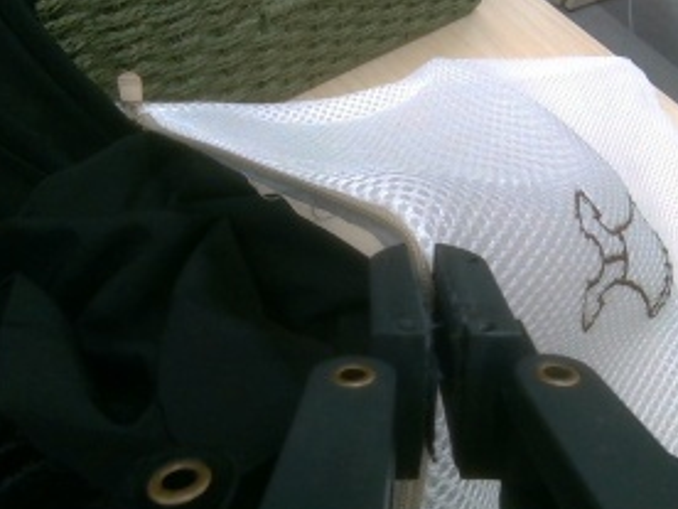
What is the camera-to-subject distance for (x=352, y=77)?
1.233 feet

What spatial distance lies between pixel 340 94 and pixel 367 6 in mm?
59

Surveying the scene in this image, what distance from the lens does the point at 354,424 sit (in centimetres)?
6.2

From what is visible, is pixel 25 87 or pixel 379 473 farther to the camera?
pixel 25 87

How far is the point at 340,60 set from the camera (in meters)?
0.363

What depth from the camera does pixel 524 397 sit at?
64 mm

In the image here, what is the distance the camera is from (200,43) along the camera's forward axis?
288mm

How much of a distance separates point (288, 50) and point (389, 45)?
0.303 feet

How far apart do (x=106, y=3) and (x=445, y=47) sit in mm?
249

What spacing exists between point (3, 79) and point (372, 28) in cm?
22.3

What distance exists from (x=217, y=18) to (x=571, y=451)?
28.5 centimetres

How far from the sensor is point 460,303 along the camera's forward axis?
8.5cm

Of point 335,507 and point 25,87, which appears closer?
point 335,507

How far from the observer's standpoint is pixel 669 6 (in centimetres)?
136.9

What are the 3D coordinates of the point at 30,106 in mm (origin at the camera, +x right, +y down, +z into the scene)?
(-129, -62, 231)

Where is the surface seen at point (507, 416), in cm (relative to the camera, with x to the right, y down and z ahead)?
(2.3, 2.2, 7.0)

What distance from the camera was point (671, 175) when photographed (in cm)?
32.8

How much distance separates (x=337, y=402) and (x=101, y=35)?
0.249 m

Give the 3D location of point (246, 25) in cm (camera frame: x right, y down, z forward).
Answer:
(-5.0, -12.7, 29.8)

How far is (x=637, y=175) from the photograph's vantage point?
12.84 inches
